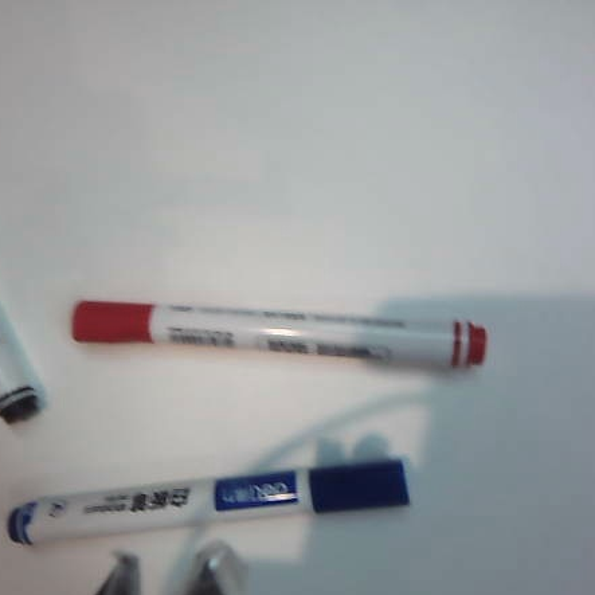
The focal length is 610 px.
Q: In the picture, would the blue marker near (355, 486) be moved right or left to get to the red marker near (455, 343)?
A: Right.
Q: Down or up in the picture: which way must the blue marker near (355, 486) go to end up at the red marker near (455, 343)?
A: Up.
